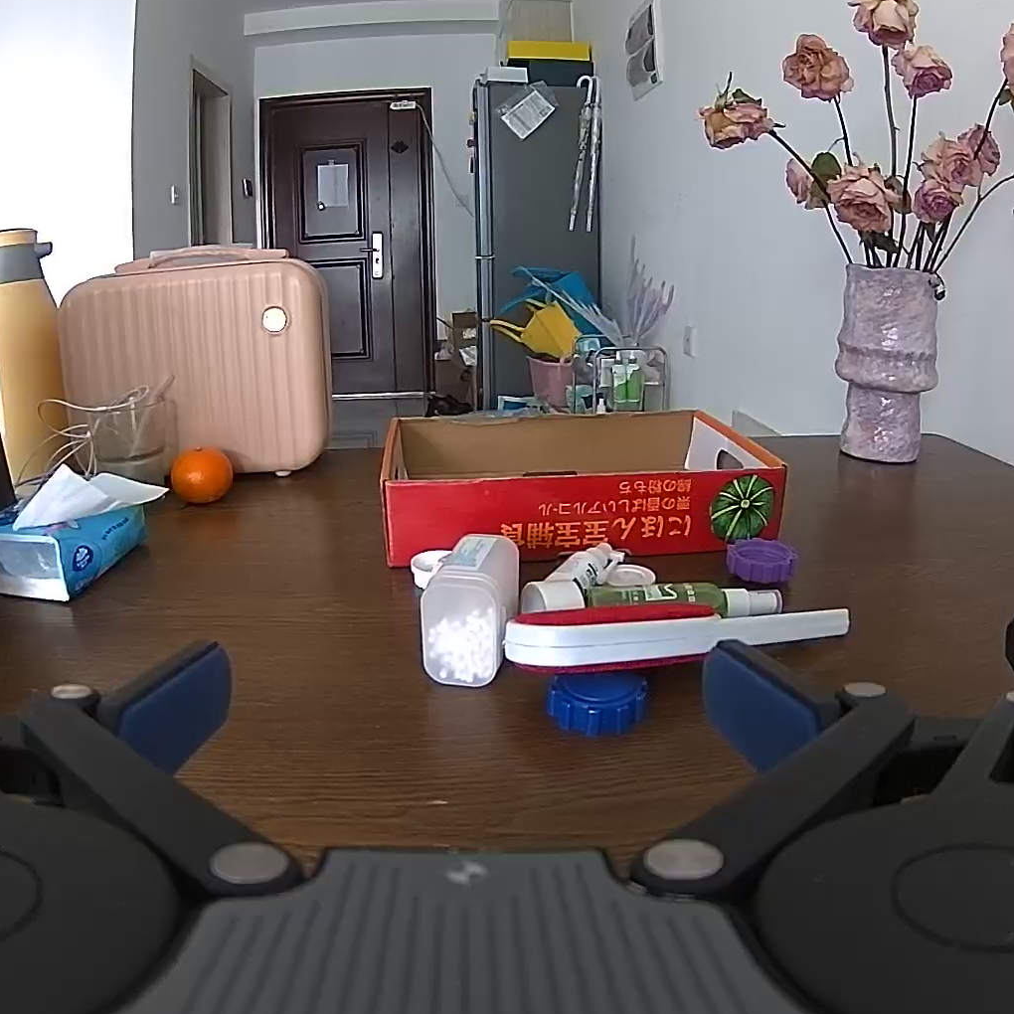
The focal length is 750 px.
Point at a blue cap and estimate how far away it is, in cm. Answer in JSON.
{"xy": [595, 703], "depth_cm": 36.7}
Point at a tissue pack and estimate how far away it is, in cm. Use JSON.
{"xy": [59, 544], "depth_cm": 49.4}
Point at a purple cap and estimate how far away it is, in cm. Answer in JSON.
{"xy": [761, 561], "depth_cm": 52.5}
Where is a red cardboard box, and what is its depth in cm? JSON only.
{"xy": [581, 499], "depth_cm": 56.3}
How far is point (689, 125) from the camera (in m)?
2.01
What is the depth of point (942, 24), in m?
0.81
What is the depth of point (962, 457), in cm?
83.3
